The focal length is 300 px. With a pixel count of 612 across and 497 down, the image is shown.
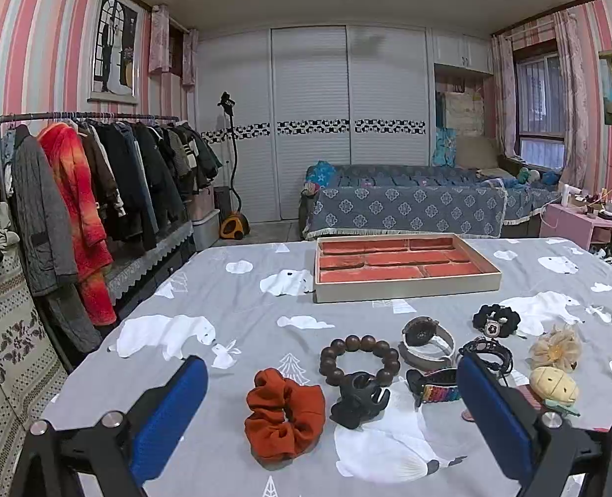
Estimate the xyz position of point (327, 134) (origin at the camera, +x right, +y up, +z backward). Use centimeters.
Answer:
(24.9, 143.1, -361.2)

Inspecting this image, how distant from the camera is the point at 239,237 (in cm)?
345.9

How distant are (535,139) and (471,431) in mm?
3949

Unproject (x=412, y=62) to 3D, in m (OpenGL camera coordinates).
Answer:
(1.299, 2.407, -3.202)

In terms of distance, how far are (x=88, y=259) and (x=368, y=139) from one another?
3.36m

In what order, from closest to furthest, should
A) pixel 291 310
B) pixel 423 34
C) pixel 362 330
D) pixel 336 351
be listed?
pixel 336 351 → pixel 362 330 → pixel 291 310 → pixel 423 34

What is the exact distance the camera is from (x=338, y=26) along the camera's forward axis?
10.160ft

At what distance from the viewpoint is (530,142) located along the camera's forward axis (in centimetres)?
286.8

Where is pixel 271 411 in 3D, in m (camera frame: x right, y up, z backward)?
(-0.035, -0.149, -0.251)

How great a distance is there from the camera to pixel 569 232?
4.844ft

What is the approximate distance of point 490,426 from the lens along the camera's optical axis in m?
0.07

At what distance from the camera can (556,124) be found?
2.30 metres

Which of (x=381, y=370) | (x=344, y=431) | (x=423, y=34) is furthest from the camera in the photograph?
(x=423, y=34)

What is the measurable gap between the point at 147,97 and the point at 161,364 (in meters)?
3.03

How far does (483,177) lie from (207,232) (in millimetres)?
3176

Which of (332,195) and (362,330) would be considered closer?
(362,330)

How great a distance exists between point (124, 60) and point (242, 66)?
5.617ft

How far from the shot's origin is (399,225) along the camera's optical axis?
1.84m

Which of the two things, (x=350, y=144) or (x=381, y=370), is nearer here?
(x=381, y=370)

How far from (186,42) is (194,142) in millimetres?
1780

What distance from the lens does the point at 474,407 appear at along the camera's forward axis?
3.19 inches

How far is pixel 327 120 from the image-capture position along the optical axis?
3.55 m

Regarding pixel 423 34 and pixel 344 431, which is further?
pixel 423 34
